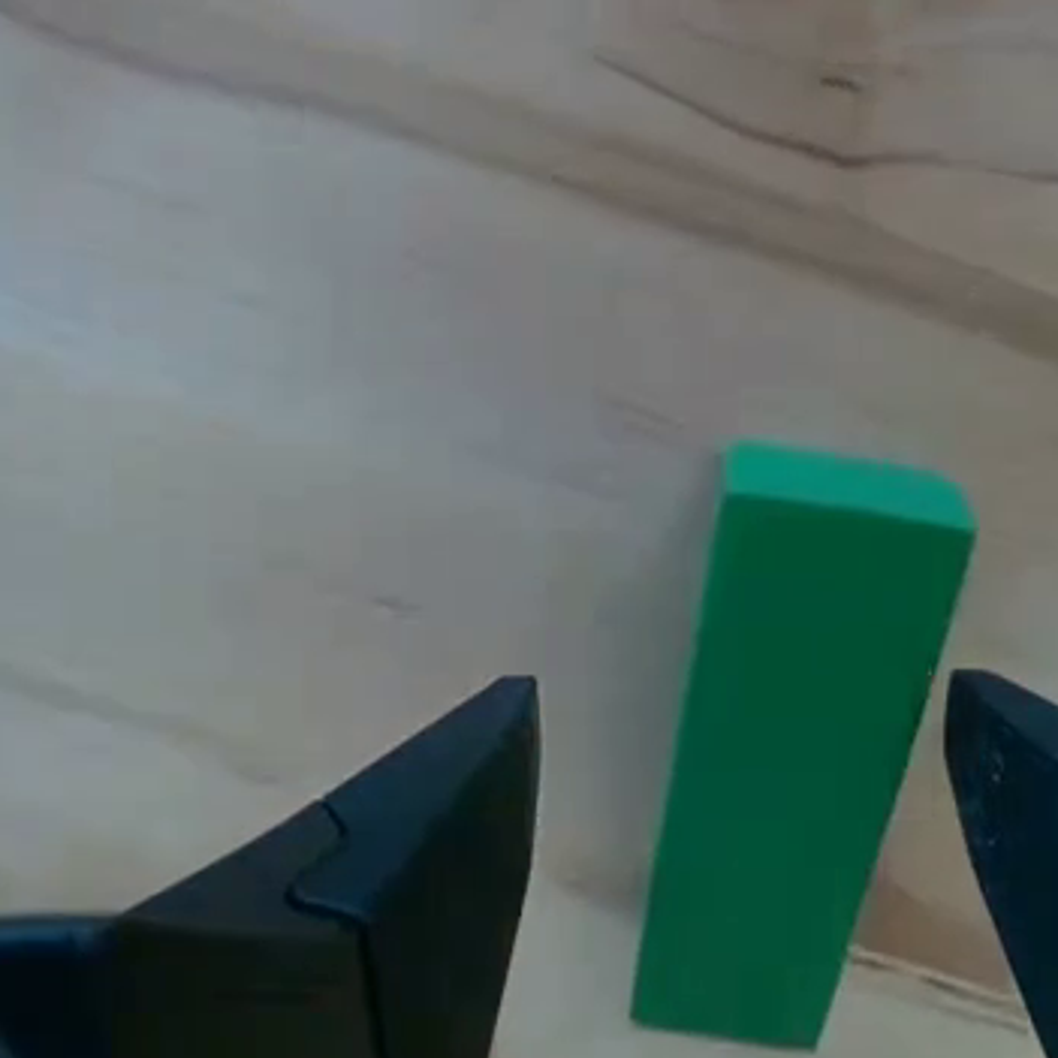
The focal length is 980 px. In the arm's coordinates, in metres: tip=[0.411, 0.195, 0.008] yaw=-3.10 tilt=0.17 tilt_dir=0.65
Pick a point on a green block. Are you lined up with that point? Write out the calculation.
Green block: pixel (845, 532)
Going straight down, the gripper lands at: (752, 710)
Error right in the picture: about 0.008 m
Error up in the picture: about 0.025 m
Picture right, in the arm's axes = (cos(yaw), sin(yaw)) = (cos(-3.10), sin(-3.10)) = (-0.999, -0.042)
Picture up, in the arm's axes = (-sin(yaw), cos(yaw)) = (0.042, -0.999)
Move = error right * picture right + error up * picture up = 0.008 * (-0.999, -0.042) + 0.025 * (0.042, -0.999) = (-0.007, -0.025) m
Target = tip + move = (0.411, 0.195) + (-0.007, -0.025) = (0.404, 0.170) m
Distance to move = sqrt((-0.007)^2 + (-0.025)^2) = 0.026 m
Lined up (within 0.02 m)? 0.026 >= 0.02, so no
